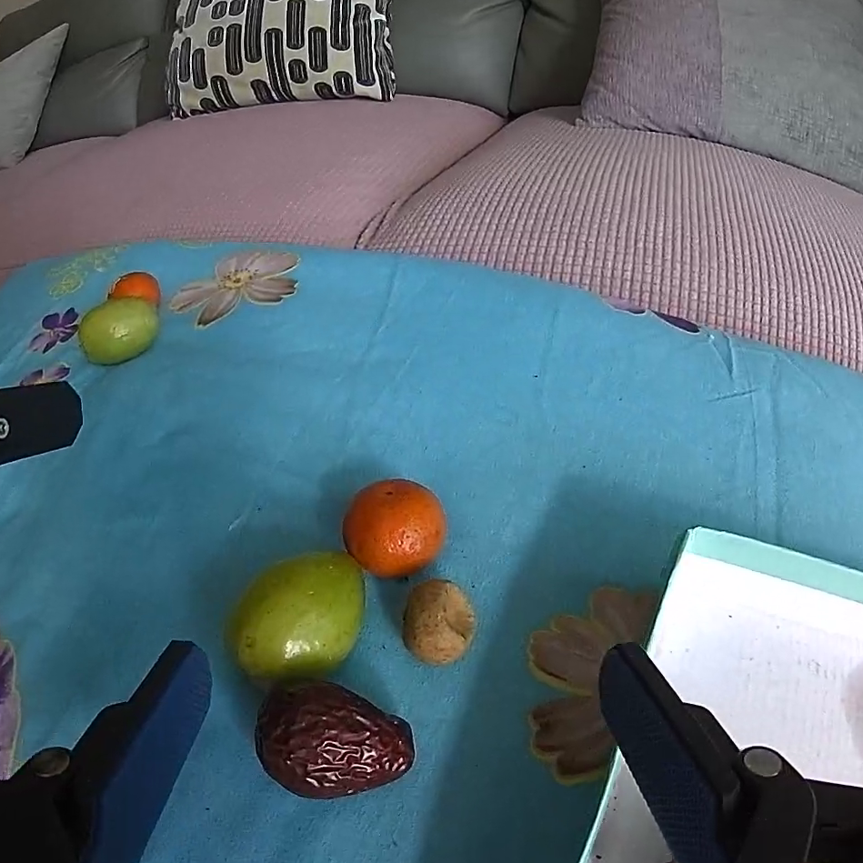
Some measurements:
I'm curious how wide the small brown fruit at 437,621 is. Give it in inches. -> 0.9
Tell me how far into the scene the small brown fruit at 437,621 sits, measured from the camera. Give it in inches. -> 6.5
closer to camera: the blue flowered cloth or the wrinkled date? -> wrinkled date
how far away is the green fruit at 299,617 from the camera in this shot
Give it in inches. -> 6.3
